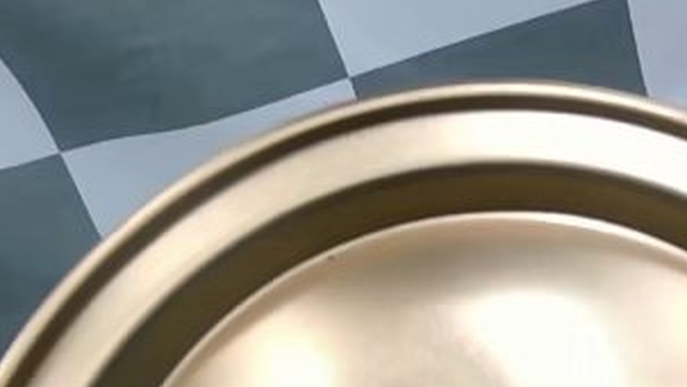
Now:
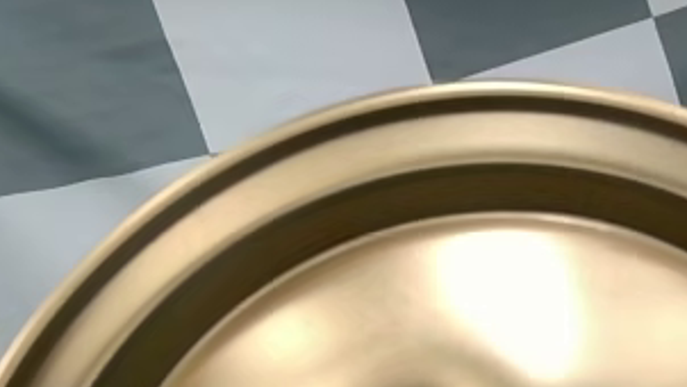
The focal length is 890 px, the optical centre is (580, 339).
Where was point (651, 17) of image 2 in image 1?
out of view
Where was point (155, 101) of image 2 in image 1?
out of view
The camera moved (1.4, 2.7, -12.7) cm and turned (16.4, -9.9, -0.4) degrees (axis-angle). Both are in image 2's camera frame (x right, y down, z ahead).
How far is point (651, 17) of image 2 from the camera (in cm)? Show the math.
In image 1: out of view, so can't triangulate
Depth ≈ 60.1 cm
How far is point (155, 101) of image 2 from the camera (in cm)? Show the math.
In image 1: out of view, so can't triangulate
Depth ≈ 58.1 cm
